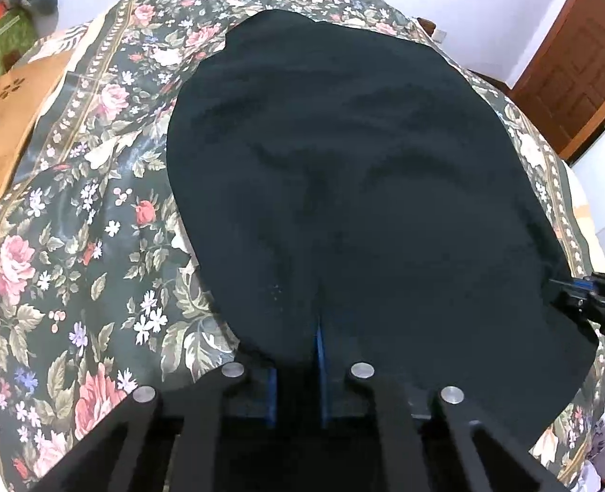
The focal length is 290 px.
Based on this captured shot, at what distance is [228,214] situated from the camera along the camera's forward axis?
0.463 ft

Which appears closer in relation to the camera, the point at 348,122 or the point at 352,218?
the point at 352,218

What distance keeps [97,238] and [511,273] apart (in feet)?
0.95

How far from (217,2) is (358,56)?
0.42 m

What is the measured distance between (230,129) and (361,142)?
0.08 meters

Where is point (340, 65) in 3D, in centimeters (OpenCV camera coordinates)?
(3.3, -15.5, 21.4)

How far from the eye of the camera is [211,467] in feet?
0.14

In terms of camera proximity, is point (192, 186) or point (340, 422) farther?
point (192, 186)

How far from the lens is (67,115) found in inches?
10.08

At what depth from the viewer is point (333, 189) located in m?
0.16

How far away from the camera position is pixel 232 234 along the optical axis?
136 mm

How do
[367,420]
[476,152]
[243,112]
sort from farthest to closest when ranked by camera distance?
[476,152] > [243,112] > [367,420]

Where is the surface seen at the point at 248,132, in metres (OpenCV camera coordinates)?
(-0.034, -0.070, 0.170)

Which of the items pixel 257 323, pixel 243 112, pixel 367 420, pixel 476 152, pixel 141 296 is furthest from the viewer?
pixel 476 152

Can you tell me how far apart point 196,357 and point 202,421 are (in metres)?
0.07

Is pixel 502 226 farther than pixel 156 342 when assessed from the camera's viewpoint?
Yes

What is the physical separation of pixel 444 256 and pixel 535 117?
2357 mm

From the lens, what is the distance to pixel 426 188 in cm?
17.2

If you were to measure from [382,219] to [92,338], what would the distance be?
0.18 meters

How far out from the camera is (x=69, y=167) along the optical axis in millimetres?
200

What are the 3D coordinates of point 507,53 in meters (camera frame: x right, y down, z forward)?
(1.568, -1.453, 1.434)

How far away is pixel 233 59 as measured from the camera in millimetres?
203

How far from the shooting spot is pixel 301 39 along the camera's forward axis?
0.22m
